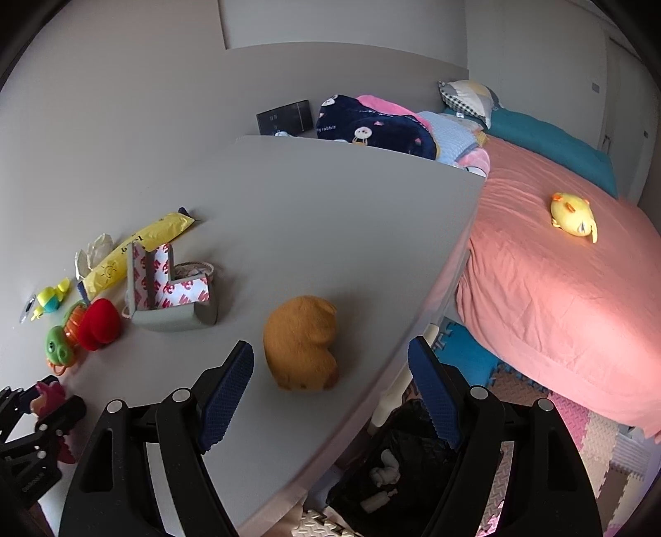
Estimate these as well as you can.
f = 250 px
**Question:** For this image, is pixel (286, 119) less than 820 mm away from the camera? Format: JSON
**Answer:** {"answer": true}

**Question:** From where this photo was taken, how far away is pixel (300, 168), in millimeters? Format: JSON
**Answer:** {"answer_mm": 295}

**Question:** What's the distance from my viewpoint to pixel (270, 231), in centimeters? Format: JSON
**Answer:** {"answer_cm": 20.9}

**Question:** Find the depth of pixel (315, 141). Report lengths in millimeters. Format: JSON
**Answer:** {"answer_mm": 372}

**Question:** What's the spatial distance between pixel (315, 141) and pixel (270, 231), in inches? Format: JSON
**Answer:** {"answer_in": 9.7}

